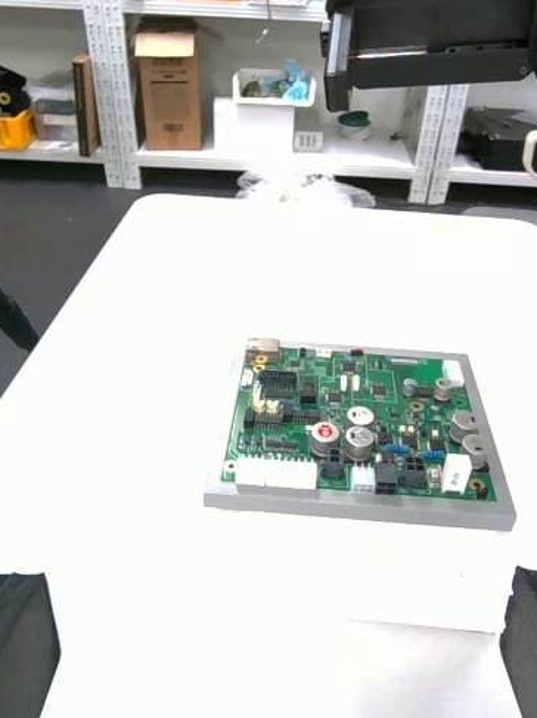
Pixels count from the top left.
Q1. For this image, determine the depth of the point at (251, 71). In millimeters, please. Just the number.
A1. 2392

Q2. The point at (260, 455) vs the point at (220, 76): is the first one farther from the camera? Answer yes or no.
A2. no

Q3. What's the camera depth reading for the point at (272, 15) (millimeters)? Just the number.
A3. 2099

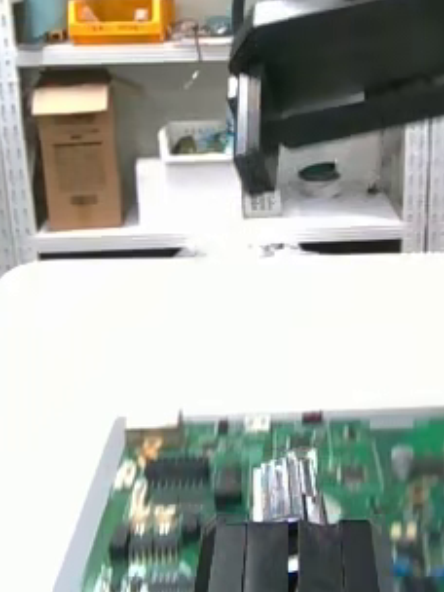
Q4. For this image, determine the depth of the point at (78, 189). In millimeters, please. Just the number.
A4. 2484

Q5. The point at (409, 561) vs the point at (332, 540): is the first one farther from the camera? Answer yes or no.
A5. yes

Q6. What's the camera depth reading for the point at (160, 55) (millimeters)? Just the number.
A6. 2274

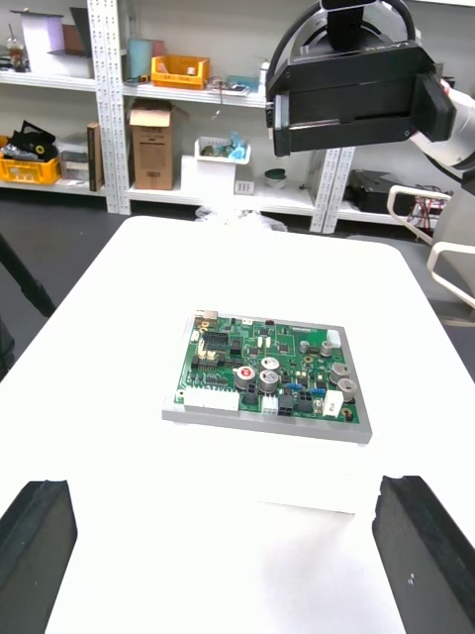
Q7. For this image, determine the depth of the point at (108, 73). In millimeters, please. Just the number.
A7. 2075

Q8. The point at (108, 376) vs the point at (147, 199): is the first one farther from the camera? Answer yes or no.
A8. no

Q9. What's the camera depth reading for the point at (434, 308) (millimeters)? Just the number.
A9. 1276

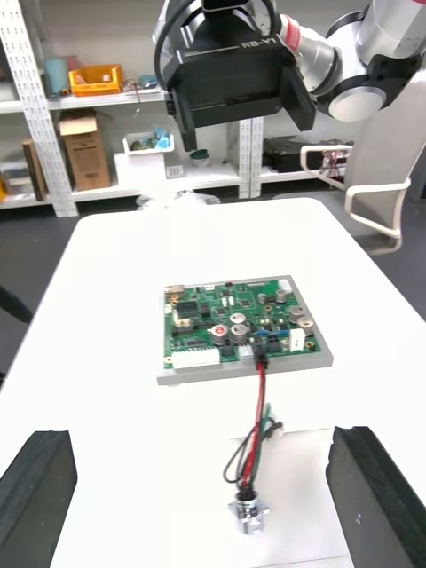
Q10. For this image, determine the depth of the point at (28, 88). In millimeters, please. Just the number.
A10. 2020

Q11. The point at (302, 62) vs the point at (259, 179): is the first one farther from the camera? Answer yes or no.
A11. no

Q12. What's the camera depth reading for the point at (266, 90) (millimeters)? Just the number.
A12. 316

